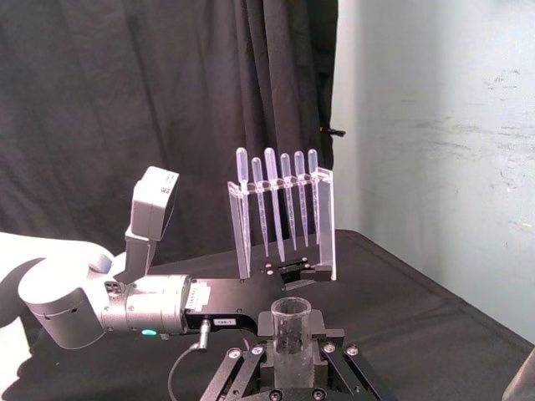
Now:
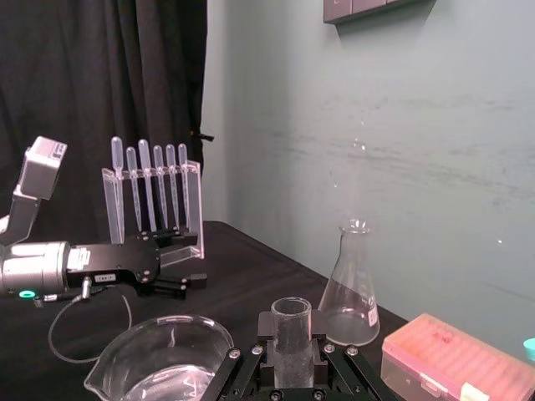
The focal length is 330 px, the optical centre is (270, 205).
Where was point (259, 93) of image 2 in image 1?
[399, 78]
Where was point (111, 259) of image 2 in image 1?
[232, 299]
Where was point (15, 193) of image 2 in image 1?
[128, 233]
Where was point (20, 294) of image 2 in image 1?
[143, 332]
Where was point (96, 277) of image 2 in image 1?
[215, 321]
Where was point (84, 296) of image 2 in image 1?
[202, 345]
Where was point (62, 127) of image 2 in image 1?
[199, 133]
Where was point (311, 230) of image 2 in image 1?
[468, 243]
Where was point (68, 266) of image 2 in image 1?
[187, 305]
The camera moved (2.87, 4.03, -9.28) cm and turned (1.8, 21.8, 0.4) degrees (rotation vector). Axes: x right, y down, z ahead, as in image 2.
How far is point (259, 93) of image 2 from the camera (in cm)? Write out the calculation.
In image 1: (399, 78)
Lens distortion: small
With the camera's turn undone = (399, 78) rotated by (-1.8, -21.8, -0.4) degrees = (266, 98)
Shift in x = 266 − 259 = 7 px, too small to triangulate
Depth ≈ 108.3 cm
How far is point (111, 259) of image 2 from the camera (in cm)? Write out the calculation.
In image 1: (232, 299)
Lens distortion: small
With the camera's turn undone = (232, 299) rotated by (-1.8, -21.8, -0.4) degrees = (91, 324)
Shift in y = 324 − 259 = 65 px
Pixels from centre = 324 − 205 = 119 px
Depth = (focal length × move down − pixels from centre × move ahead) / shift = (330 × 4.03 − 119 × (-9.28)) / 65 = (1329.9 − (-1104.32)) / 65 = 2434.22 / 65 = 37.4 cm
